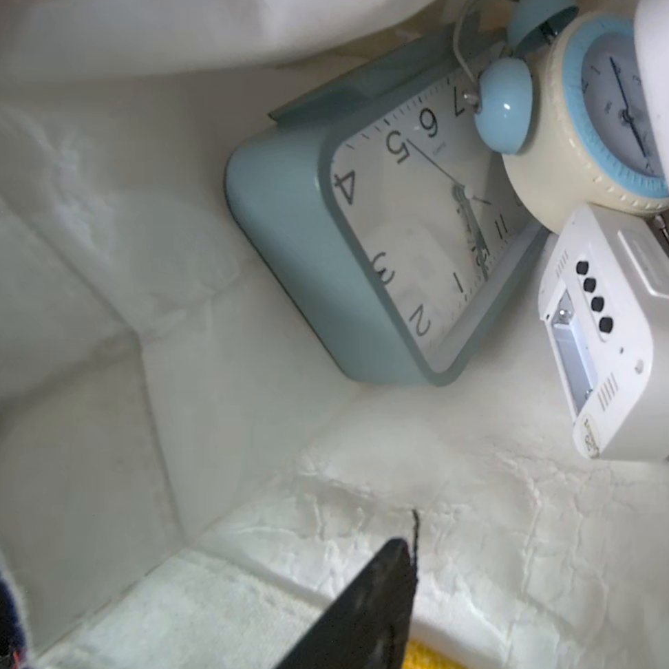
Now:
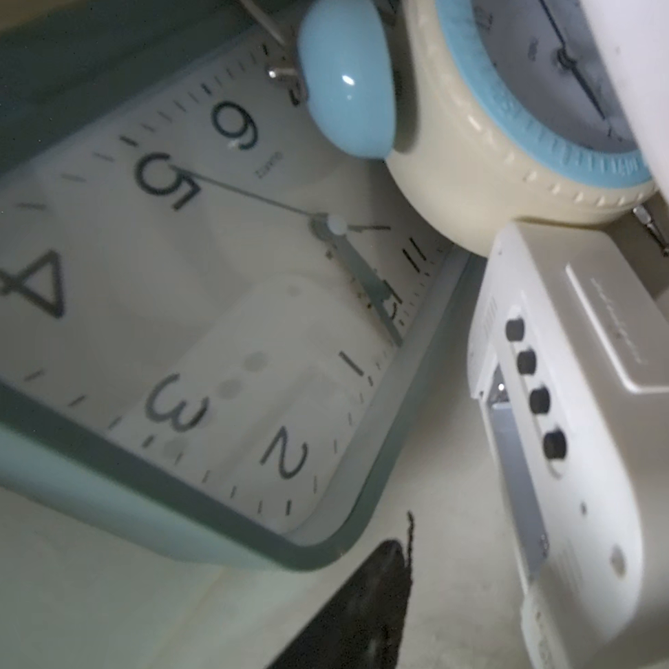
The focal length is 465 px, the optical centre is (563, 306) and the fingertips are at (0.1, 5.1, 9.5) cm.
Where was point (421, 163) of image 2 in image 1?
[529, 162]
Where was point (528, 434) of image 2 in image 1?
[587, 323]
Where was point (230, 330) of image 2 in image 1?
[410, 238]
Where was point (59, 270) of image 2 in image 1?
[353, 181]
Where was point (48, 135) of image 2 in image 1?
[375, 112]
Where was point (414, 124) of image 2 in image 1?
[532, 139]
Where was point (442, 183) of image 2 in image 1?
[539, 176]
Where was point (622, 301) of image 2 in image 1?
[649, 253]
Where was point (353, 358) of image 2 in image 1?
[459, 279]
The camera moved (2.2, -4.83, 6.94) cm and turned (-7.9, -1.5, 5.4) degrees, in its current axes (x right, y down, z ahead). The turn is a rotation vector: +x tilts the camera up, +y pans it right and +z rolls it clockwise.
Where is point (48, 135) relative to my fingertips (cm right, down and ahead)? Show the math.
In image 1: (375, 112)
Lens distortion: small
Without the rotation = (375, 112) rotated by (7.9, 1.5, -5.4) degrees = (355, 54)
Disparity in x = 355 - 48 = 307 px
Pixels from centre = 355 - 563 = -208 px
Depth = (focal length × move right - pixels from centre × move ahead) / disparity = (465 × 2.2 - (-208) × 6.94) / 307 = (1023 - (-1443.52)) / 307 = 2466.52 / 307 = 8.0 cm
Right of the camera = (x - centre x) × depth / focal length = (48 - 563) × 8.0 / 465 = -8.9 cm
Down from the camera = (y - centre y) × depth / focal length = (135 - 306) × 8.0 / 465 = -2.9 cm
Offset = (right, down, depth) - fingertips = (-8.9, -2.9, 8.0) - (0.1, 5.1, 9.5) = (-9.0, -8.0, -1.5) cm
If I closed now, would that point be between the fingertips? no
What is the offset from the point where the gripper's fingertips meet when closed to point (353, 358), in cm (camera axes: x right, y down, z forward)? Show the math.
In image 1: (459, 279)
Lens distortion: small
Without the rotation = (459, 279) rotated by (7.9, 1.5, -5.4) degrees = (465, 224)
Disparity in y = 224 - 358 = -134 px
Pixels from centre = 224 - 306 = -82 px
Depth = (focal length × move down - pixels from centre × move ahead) / disparity = (465 × (-4.83) - (-82) × 6.94) / (-134) = (-2245.95 - (-569.08)) / (-134) = -1676.87 / (-134) = 12.5 cm
Right of the camera = (x - centre x) × depth / focal length = (353 - 563) × 12.5 / 465 = -5.6 cm
Down from the camera = (y - centre y) × depth / focal length = (358 - 306) × 12.5 / 465 = 1.4 cm
Offset = (right, down, depth) - fingertips = (-5.6, 1.4, 12.5) - (0.1, 5.1, 9.5) = (-5.7, -3.7, 3.0) cm
If I closed now, would that point be between the fingertips? no
